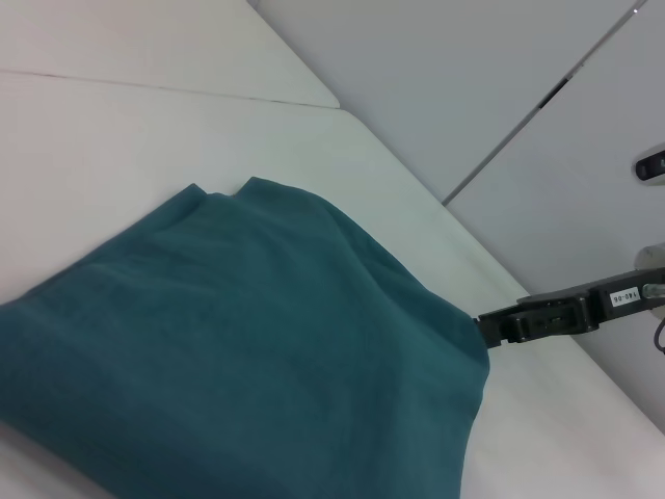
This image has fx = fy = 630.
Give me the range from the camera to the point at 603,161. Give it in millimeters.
That's 695 mm.
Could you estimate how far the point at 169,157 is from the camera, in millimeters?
Its depth is about 448 mm.
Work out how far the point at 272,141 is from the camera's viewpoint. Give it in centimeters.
The depth is 58.7 cm.
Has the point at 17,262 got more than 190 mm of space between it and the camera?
yes
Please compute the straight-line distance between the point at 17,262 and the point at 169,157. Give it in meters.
I'd say 0.173 m.
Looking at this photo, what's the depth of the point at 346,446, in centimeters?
Close to 34.4 cm.
